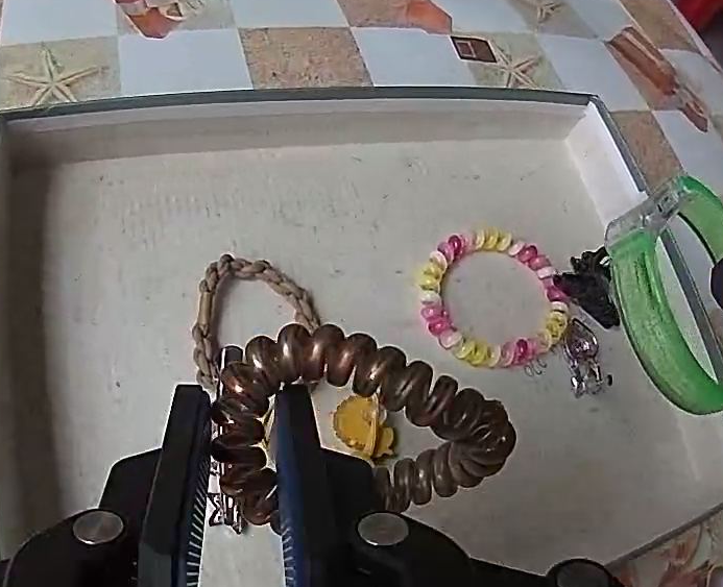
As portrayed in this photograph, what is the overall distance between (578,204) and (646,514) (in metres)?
0.155

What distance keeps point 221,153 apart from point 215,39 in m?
0.079

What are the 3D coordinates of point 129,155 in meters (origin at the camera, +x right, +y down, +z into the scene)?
(-0.097, -0.058, 0.255)

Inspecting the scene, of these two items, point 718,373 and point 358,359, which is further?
point 718,373

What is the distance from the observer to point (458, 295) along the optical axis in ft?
0.881

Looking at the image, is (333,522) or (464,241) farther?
(464,241)

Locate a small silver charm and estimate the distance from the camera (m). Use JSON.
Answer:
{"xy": [582, 361], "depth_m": 0.270}

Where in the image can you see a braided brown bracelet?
(227, 298)

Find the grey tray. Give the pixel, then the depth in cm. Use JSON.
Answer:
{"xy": [300, 163], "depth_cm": 27.8}

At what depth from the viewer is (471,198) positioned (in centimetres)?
29.7

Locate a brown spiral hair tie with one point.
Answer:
(413, 404)

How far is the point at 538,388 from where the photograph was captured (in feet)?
0.854

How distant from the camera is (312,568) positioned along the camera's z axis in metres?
0.074

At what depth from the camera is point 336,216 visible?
0.887ft

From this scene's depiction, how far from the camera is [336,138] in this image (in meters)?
0.285

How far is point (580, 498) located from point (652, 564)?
2.06 inches

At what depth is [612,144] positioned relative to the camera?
306mm

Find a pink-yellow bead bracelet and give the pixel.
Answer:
(488, 298)

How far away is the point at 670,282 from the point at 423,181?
13.0 cm

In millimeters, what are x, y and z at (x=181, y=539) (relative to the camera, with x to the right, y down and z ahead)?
(-21, 31, 74)

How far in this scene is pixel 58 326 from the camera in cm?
21.6
